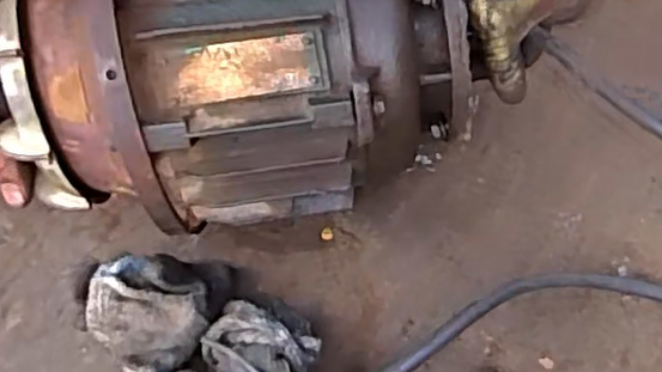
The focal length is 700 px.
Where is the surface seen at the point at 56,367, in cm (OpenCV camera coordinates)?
(-15.8, 11.0, 47.6)

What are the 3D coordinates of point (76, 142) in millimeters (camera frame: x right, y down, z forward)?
(-129, -23, 413)

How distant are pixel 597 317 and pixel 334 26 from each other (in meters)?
0.250

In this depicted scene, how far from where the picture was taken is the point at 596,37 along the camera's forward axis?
0.581 m

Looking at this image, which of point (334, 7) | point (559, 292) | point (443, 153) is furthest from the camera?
point (443, 153)

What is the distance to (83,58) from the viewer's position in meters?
0.392

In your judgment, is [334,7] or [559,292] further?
[559,292]

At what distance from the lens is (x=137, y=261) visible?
1.446ft

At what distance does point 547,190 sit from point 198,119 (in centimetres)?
26.0

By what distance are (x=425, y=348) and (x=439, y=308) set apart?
0.059 metres

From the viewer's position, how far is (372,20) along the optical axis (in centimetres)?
38.3

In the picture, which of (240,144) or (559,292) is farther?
(559,292)

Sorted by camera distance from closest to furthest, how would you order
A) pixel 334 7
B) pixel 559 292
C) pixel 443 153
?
pixel 334 7 → pixel 559 292 → pixel 443 153

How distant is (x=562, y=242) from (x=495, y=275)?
0.193 feet

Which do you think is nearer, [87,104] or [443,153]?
[87,104]

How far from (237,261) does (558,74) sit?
0.293 meters

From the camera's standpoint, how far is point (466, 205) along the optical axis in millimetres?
505

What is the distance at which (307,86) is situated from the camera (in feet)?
1.260

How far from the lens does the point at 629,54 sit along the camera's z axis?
0.562 metres

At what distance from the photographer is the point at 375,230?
1.643 ft

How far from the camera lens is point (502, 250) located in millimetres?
476

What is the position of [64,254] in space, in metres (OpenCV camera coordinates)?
(-0.170, 0.046, 0.524)

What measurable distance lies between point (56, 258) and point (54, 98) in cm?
15.7
